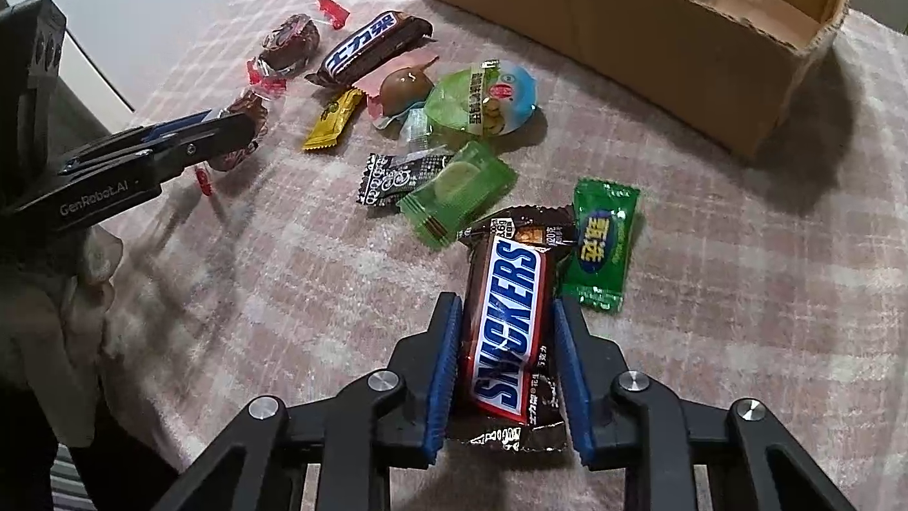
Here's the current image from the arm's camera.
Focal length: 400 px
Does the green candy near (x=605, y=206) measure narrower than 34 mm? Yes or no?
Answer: Yes.
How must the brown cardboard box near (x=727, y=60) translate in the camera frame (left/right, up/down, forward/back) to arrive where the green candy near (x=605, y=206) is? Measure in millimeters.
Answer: Left: 43 mm, down: 53 mm, forward: 22 mm.
